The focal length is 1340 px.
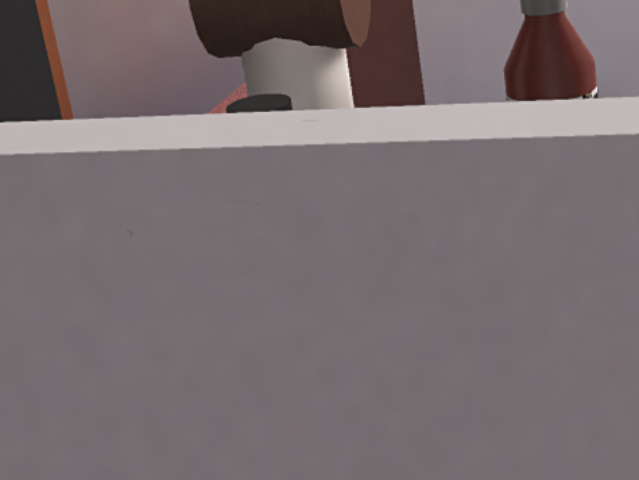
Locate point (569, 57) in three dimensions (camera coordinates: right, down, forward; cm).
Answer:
(15.9, -11.6, 84.2)

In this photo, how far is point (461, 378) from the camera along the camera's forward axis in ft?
0.824

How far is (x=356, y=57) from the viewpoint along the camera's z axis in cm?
276.4

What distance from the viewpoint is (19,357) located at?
0.927 feet

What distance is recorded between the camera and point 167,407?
0.905 ft

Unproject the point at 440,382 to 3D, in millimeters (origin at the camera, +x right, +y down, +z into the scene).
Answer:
(23, 27, 253)

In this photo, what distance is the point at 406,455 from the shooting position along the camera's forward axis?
0.262 metres

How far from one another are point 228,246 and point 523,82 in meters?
0.621

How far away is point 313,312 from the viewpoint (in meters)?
0.255

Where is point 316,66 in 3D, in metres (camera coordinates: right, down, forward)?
(-0.002, -0.106, 0.817)

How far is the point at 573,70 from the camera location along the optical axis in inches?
33.11

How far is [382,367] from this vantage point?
256 millimetres

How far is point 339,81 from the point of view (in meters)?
0.831
